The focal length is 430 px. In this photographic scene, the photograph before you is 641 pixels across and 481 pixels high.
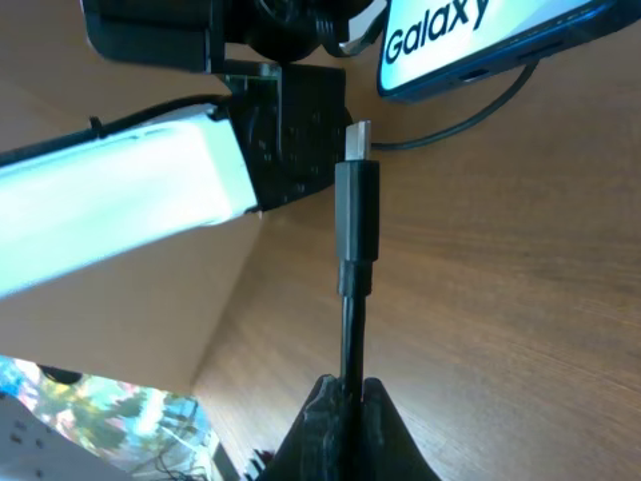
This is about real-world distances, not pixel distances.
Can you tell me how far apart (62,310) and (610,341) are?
2.688 ft

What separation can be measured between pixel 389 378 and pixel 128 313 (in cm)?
56.7

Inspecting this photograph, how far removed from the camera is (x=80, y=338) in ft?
2.632

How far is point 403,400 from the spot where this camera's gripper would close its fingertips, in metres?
0.374

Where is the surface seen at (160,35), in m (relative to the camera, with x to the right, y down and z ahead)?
(-0.074, -0.096, 0.208)

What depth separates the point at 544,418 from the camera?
1.042ft

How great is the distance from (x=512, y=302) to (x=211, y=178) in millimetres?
287

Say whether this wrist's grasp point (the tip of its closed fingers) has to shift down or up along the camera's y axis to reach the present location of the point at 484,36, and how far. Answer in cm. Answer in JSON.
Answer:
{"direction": "up", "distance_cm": 7.3}

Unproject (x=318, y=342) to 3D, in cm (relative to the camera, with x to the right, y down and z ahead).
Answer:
(-0.1, 14.0, 59.8)

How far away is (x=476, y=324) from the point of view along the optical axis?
0.401 m

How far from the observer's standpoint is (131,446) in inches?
95.82

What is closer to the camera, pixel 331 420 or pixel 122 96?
pixel 331 420

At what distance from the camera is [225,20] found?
219mm

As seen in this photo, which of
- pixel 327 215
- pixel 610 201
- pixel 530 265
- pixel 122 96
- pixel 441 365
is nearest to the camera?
pixel 610 201

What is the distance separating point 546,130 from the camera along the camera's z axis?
42.1 cm

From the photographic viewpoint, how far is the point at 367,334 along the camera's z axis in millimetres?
522

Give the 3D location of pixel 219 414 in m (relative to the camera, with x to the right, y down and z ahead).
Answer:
(-0.168, 0.295, 0.748)

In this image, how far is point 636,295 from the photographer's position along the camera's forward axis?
29.7 cm

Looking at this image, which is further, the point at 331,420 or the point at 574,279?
the point at 574,279

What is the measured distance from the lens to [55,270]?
22.5cm

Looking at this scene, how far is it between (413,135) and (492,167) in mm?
173

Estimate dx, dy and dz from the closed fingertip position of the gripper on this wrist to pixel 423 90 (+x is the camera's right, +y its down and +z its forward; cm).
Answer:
(1.7, -7.0, 0.5)

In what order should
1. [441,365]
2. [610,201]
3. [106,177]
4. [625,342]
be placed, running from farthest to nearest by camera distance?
[441,365]
[610,201]
[625,342]
[106,177]

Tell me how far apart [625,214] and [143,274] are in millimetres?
775

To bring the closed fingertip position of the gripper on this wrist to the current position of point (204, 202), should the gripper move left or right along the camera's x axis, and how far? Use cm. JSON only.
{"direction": "left", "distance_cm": 6.8}

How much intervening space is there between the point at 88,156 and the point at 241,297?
0.674 m

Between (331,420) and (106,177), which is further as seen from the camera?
(106,177)
